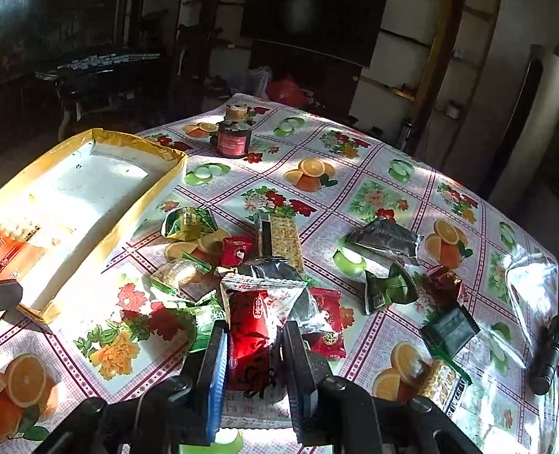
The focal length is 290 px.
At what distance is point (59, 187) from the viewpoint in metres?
0.31

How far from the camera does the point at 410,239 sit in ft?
1.13

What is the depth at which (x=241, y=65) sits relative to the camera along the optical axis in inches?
96.63

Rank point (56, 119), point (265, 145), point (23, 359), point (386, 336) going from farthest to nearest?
point (56, 119) → point (265, 145) → point (386, 336) → point (23, 359)

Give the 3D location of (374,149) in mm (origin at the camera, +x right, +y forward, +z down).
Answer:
(183, 518, -151)

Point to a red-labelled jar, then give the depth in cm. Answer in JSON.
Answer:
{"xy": [233, 138], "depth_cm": 44.3}

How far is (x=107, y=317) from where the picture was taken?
0.20m

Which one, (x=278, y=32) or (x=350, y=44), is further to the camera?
(x=278, y=32)

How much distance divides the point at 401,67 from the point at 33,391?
2485 millimetres

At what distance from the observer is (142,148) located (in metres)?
0.38

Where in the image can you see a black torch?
(552,354)

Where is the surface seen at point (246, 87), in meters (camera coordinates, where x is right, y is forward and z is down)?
(-0.262, 2.305, -1.235)

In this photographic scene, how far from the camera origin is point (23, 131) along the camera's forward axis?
1737mm

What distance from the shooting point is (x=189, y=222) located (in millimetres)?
287

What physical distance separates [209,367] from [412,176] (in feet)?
1.60

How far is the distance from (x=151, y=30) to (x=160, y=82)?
1.69 metres

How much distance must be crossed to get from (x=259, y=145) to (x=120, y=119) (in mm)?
1300

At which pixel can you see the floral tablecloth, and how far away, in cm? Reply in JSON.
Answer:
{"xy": [352, 163], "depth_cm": 47.6}

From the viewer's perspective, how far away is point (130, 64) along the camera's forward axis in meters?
1.38

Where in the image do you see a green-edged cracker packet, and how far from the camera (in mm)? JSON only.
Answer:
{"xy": [440, 382], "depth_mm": 198}

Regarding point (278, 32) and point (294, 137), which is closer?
point (294, 137)
